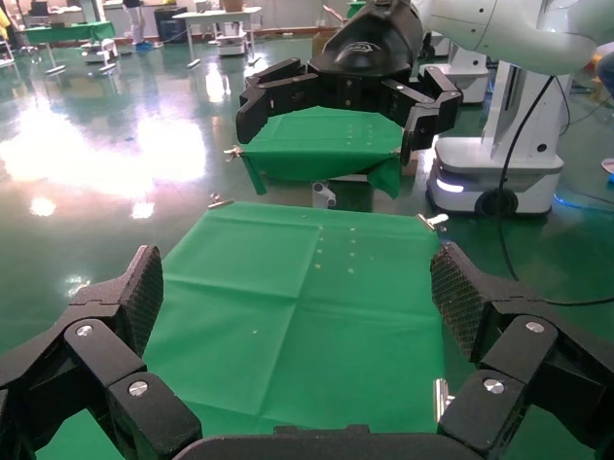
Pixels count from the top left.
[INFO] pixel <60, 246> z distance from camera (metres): 2.0
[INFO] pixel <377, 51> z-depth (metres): 0.3
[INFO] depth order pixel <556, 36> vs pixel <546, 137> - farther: pixel <546, 137>
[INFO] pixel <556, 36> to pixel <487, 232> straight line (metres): 1.7
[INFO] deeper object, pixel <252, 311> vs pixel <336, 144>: pixel <336, 144>
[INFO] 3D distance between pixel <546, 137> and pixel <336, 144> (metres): 1.1
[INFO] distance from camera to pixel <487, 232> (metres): 2.1
